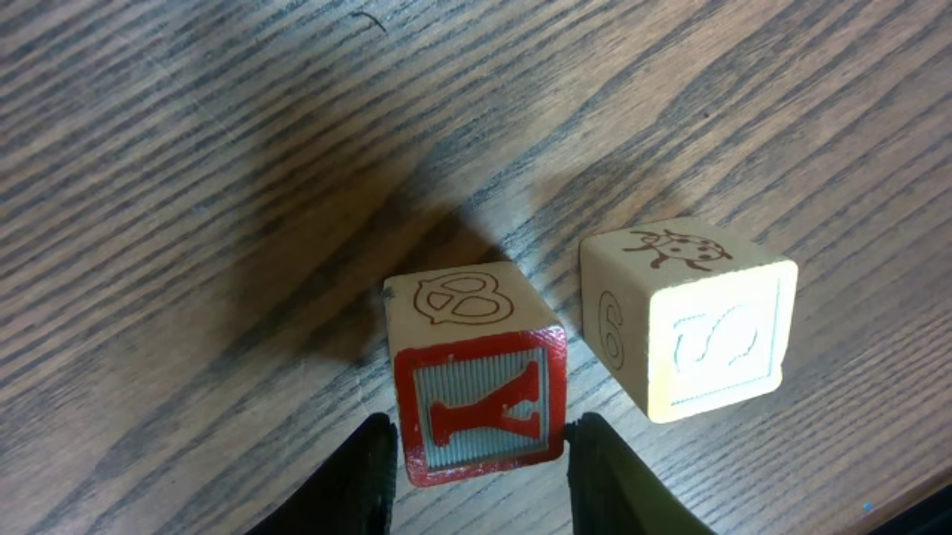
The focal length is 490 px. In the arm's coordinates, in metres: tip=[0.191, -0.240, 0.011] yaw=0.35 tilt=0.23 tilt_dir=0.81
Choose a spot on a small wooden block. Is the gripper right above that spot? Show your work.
Small wooden block: at (478, 335)
Spot straight below the gripper: (473, 439)
Error right in the image: about -0.001 m
Error up in the image: about 0.026 m
Image right, in the arm's axes = (cos(yaw), sin(yaw)) = (cos(0.35), sin(0.35)) = (0.939, 0.343)
Image up, in the arm's axes = (-sin(yaw), cos(yaw)) = (-0.343, 0.939)
Move = error right * image right + error up * image up = -0.001 * (0.939, 0.343) + 0.026 * (-0.343, 0.939) = (-0.010, 0.024) m
Target = tip + move = (0.191, -0.240) + (-0.010, 0.024) = (0.181, -0.216) m
Length of the move = sqrt((-0.010)^2 + 0.024^2) = 0.026 m
Lined up (within 0.02 m)? 0.026 >= 0.02, so no
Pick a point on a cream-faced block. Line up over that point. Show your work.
Cream-faced block: at (689, 290)
Spot straight below the gripper: (473, 439)
Error right in the image: about 0.036 m
Error up in the image: about 0.032 m
Image right, in the arm's axes = (cos(yaw), sin(yaw)) = (cos(0.35), sin(0.35)) = (0.939, 0.343)
Image up, in the arm's axes = (-sin(yaw), cos(yaw)) = (-0.343, 0.939)
Move = error right * image right + error up * image up = 0.036 * (0.939, 0.343) + 0.032 * (-0.343, 0.939) = (0.023, 0.042) m
Target = tip + move = (0.191, -0.240) + (0.023, 0.042) = (0.214, -0.198) m
Length of the move = sqrt(0.023^2 + 0.042^2) = 0.048 m
Lined up to begin with (within 0.02 m)? 0.048 >= 0.02, so no
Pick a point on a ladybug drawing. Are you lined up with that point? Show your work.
Ladybug drawing: at (676, 245)
Spot straight below the gripper: (473, 439)
Error right in the image: about 0.043 m
Error up in the image: about 0.035 m
Image right, in the arm's axes = (cos(yaw), sin(yaw)) = (cos(0.35), sin(0.35)) = (0.939, 0.343)
Image up, in the arm's axes = (-sin(yaw), cos(yaw)) = (-0.343, 0.939)
Move = error right * image right + error up * image up = 0.043 * (0.939, 0.343) + 0.035 * (-0.343, 0.939) = (0.028, 0.048) m
Target = tip + move = (0.191, -0.240) + (0.028, 0.048) = (0.219, -0.192) m
Length of the move = sqrt(0.028^2 + 0.048^2) = 0.056 m
Lined up (within 0.02 m)? 0.056 >= 0.02, so no
